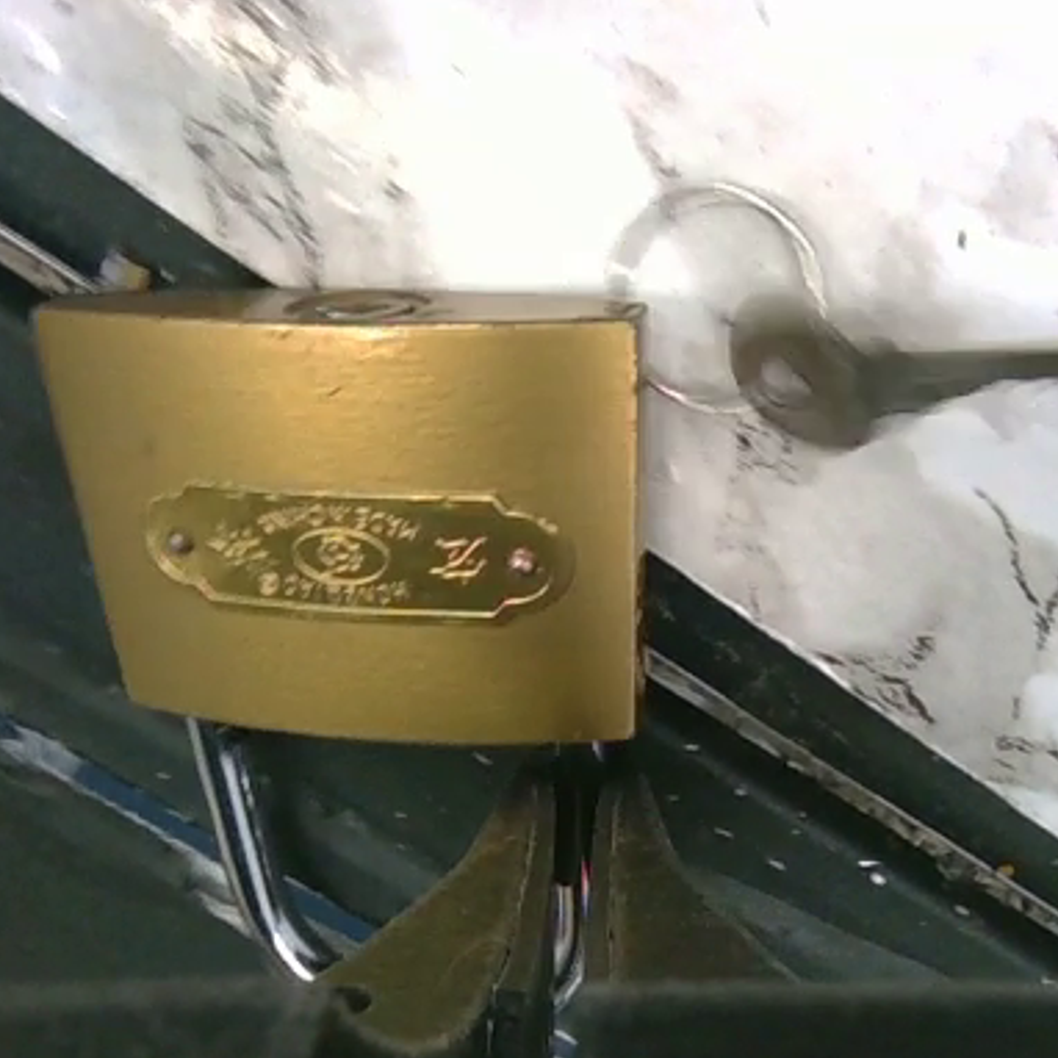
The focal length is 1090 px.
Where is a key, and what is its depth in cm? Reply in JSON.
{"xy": [821, 386], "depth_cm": 12.1}
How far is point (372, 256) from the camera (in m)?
0.12
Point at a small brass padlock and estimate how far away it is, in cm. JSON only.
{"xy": [358, 499], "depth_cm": 11.7}
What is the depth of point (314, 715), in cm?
13.0
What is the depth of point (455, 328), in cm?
10.8
